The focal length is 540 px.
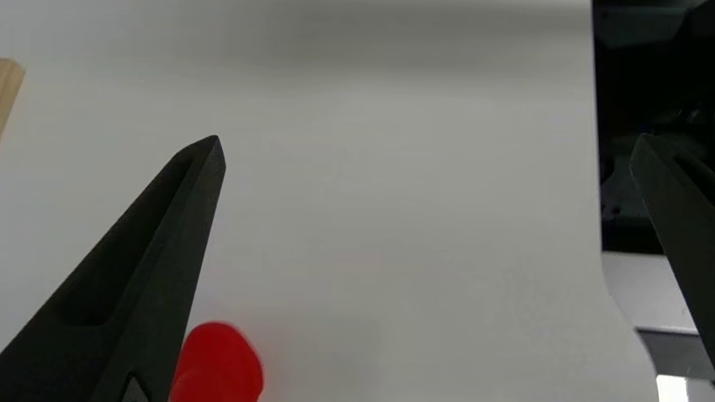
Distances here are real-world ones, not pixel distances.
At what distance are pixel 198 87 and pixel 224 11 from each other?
2.26 inches

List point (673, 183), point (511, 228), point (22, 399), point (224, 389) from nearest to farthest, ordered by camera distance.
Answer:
point (22, 399), point (673, 183), point (224, 389), point (511, 228)

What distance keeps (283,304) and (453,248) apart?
0.09 m

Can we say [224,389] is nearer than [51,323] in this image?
No

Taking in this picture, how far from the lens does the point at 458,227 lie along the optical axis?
287 mm

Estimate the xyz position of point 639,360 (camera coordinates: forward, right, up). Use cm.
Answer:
(25.3, 13.5, -7.6)

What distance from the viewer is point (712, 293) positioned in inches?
3.50

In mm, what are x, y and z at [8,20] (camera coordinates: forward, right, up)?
(381, -239, 124)

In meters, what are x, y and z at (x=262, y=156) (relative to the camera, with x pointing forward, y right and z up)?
(0.318, -0.054, 0.026)

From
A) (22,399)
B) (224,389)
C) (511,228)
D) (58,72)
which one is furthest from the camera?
(58,72)

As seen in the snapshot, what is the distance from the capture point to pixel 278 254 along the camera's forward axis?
11.73 inches

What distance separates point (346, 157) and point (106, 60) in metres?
0.18

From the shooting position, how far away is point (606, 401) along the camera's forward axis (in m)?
0.25

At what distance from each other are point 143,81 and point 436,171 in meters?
0.19

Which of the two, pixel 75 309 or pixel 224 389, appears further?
pixel 224 389

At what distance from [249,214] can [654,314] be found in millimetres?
241

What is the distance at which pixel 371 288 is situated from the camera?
28.4 cm

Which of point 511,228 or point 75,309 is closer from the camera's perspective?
point 75,309

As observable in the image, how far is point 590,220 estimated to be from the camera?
27.7 cm

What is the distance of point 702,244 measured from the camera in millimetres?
91

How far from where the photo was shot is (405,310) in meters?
0.28

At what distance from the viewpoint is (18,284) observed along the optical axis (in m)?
0.32

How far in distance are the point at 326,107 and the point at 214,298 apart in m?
0.12
